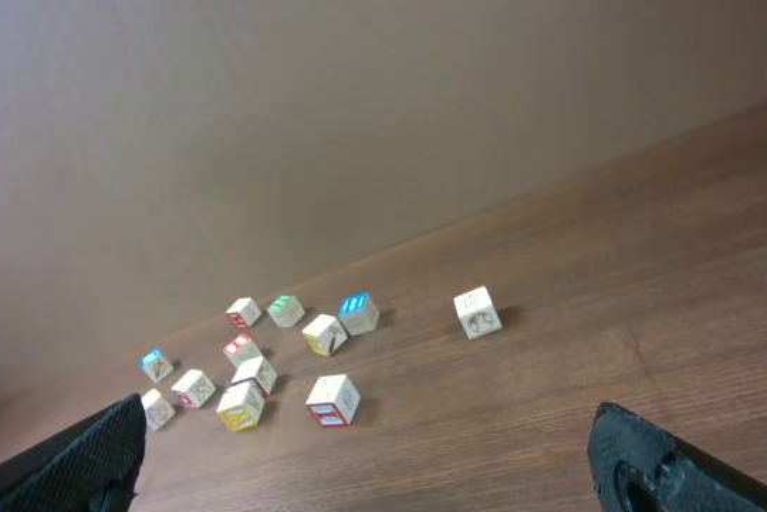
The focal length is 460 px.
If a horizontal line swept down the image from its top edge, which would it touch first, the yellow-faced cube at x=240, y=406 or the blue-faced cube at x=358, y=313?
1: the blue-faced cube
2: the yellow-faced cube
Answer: 1: the blue-faced cube
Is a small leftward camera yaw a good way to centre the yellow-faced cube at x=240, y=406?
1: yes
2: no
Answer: 1: yes
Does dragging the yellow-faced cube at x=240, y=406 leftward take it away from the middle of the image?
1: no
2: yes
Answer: 2: yes
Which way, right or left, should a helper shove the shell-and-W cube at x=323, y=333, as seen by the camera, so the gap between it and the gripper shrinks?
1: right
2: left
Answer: 1: right
